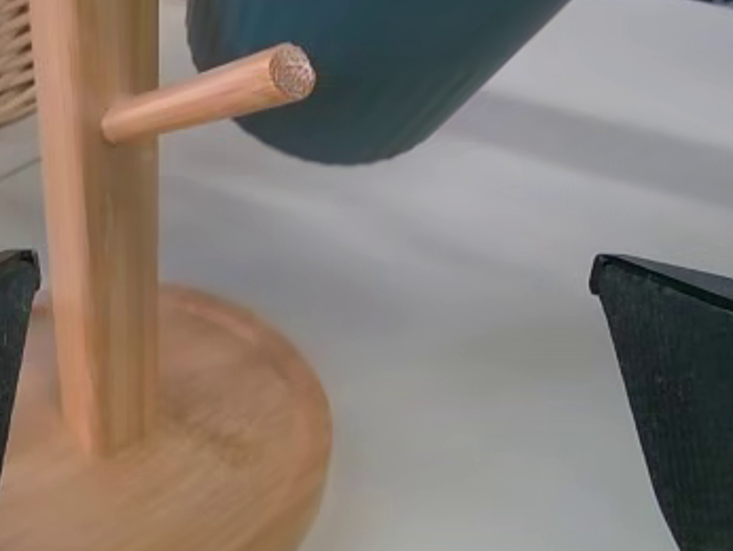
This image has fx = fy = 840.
What's the distance from my viewpoint to pixel (149, 168)?
a. 395mm
b. 84mm
c. 182mm
d. 859mm
Answer:
c
Determine the additional camera distance of pixel (174, 437) over pixel (678, 369).
a. 146mm
b. 36mm
c. 72mm
Answer:
a
From pixel (149, 168), how far is pixel (346, 441)?
a. 113mm
b. 53mm
c. 237mm
d. 501mm
Answer:
a
How far is it from pixel (242, 382) over to pixel (678, 369)?
a. 114mm
b. 182mm
c. 290mm
Answer:
b
I want to know how far pixel (62, 87) is from the camera.
a. 80mm
b. 40mm
c. 159mm
Answer:
c
I'm trying to figure out how much farther back pixel (242, 382) is than pixel (454, 47). Any idea?
a. 96mm
b. 45mm
c. 206mm
d. 21mm
Answer:
a
Taking depth into account, what's the distance between pixel (454, 47) and pixel (62, 87)?
a. 21mm
b. 40mm
c. 77mm
Answer:
c
Pixel (346, 441) is how far from the camera?
a. 256mm
b. 493mm
Answer:
a
